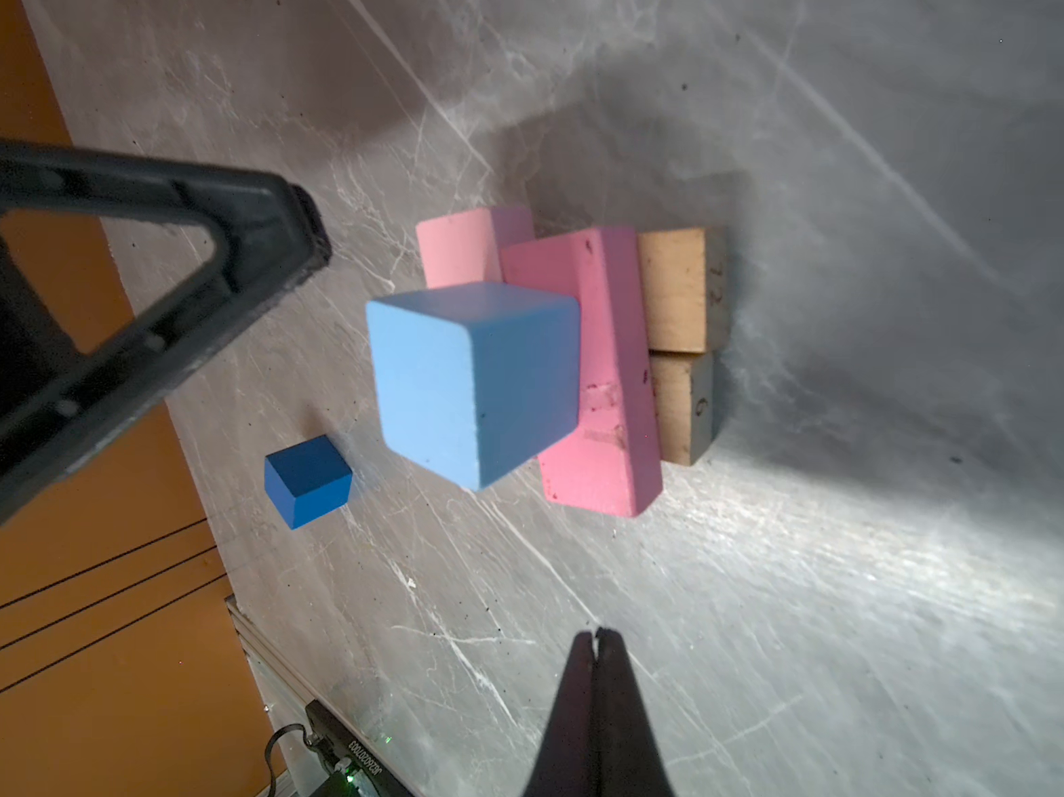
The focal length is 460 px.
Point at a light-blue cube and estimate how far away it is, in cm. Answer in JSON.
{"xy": [479, 345], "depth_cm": 7.5}
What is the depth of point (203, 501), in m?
0.482
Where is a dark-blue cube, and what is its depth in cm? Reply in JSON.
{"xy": [307, 472], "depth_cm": 24.0}
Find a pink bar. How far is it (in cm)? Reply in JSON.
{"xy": [601, 469], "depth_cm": 10.5}
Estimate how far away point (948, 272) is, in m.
0.084
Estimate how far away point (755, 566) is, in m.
0.124
